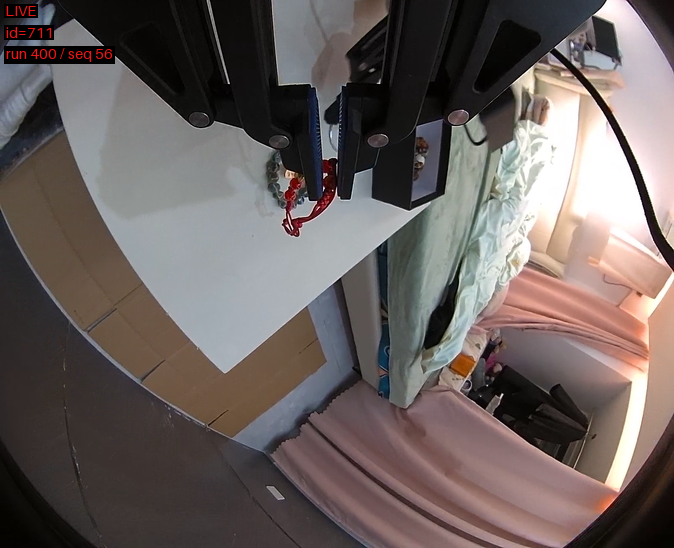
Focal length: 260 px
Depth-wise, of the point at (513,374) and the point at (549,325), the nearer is the point at (549,325).
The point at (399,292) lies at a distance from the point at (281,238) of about 54.0 centimetres.
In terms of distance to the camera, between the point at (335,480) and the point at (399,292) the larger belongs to the point at (335,480).
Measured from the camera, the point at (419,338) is 83.3 centimetres away.
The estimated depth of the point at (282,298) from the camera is 28.7 centimetres.
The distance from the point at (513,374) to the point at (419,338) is 172.4 centimetres.
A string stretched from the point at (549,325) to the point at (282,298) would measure 220.3 centimetres.
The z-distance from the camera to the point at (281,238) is 25.6 centimetres.
